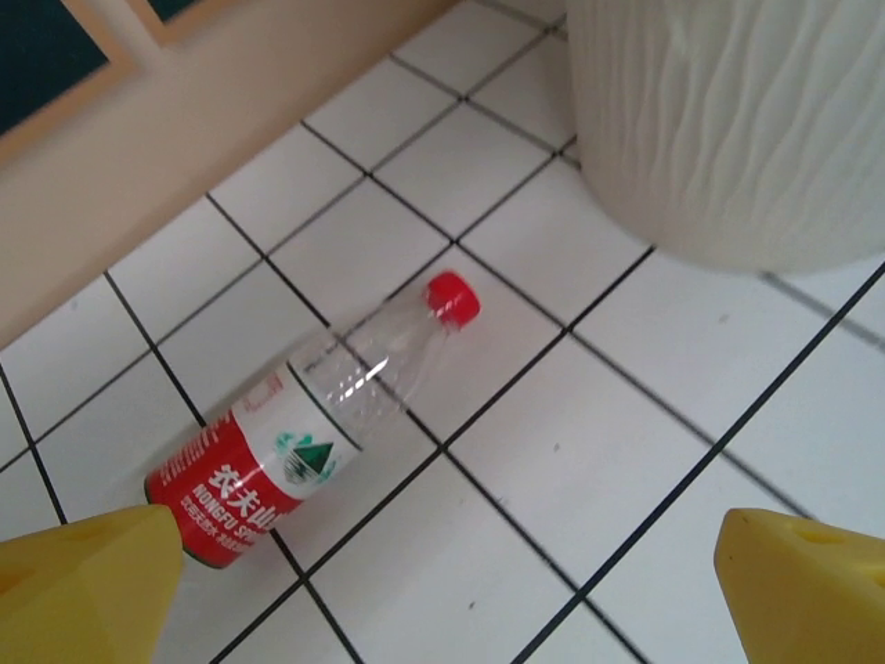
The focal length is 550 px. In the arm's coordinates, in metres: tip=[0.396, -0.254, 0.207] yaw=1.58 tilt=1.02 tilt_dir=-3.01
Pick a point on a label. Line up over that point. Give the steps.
Label: pixel (274, 448)
Spot straight below the gripper: (525, 616)
Offset right in the image ≈ -0.109 m
Offset up in the image ≈ 0.068 m
Image right, in the arm's axes = (cos(yaw), sin(yaw)) = (cos(1.58), sin(1.58)) = (-0.009, 1.000)
Image up, in the arm's axes = (-sin(yaw), cos(yaw)) = (-1.000, -0.009)
Move = offset right · image right + offset up · image up = -0.109 · (-0.009, 1.000) + 0.068 · (-1.000, -0.009) = (-0.067, -0.110) m
New position = tip + move = (0.396, -0.254) + (-0.067, -0.110) = (0.329, -0.364) m
Length of the move = √((-0.067)² + (-0.110)²) = 0.129 m
Lined up already (within 0.02 m)? 0.129 ≥ 0.02, so no
